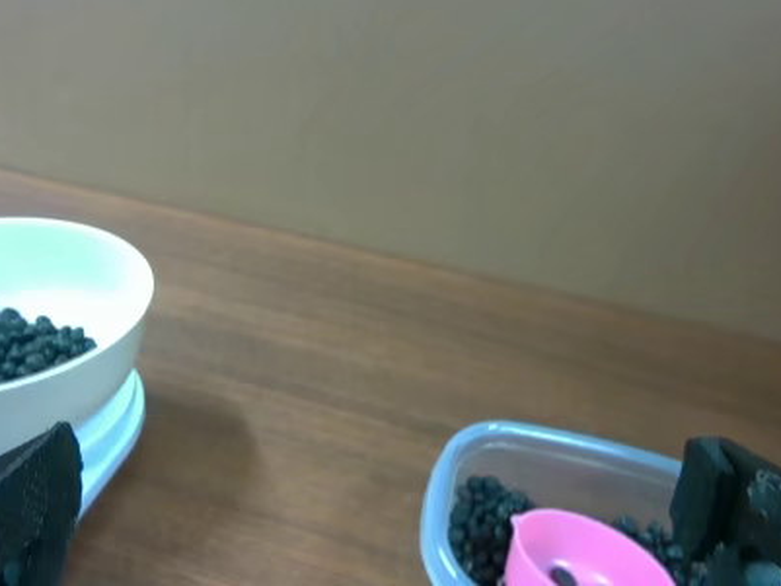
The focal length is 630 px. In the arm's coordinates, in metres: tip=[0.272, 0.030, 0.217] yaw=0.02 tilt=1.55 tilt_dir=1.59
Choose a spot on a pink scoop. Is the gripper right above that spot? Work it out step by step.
Pink scoop: at (565, 540)
Going straight down, the gripper lands: below the image
Gap right in the image ≈ 0.115 m
Gap up in the image ≈ 0.145 m
Image right, in the arm's axes = (cos(yaw), sin(yaw)) = (cos(0.02), sin(0.02)) = (1.000, 0.020)
Image up, in the arm's axes = (-sin(yaw), cos(yaw)) = (-0.020, 1.000)
Move = gap right × image right + gap up × image up = 0.115 × (1.000, 0.020) + 0.145 × (-0.020, 1.000) = (0.112, 0.147) m
New position = tip + move = (0.272, 0.030) + (0.112, 0.147) = (0.384, 0.177) m
Distance to move = √(0.112² + 0.147²) = 0.185 m
Lined up (within 0.02 m)? 0.185 ≥ 0.02, so no
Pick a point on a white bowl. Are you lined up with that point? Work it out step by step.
White bowl: at (55, 267)
Going straight down, the gripper lands: below the image
Gap right in the image ≈ -0.195 m
Gap up in the image ≈ 0.279 m
Image right, in the arm's axes = (cos(yaw), sin(yaw)) = (cos(0.02), sin(0.02)) = (1.000, 0.020)
Image up, in the arm's axes = (-sin(yaw), cos(yaw)) = (-0.020, 1.000)
Move = gap right × image right + gap up × image up = -0.195 × (1.000, 0.020) + 0.279 × (-0.020, 1.000) = (-0.201, 0.275) m
New position = tip + move = (0.272, 0.030) + (-0.201, 0.275) = (0.071, 0.305) m
Distance to move = √((-0.201)² + 0.275²) = 0.341 m
Lined up (within 0.02 m)? 0.341 ≥ 0.02, so no
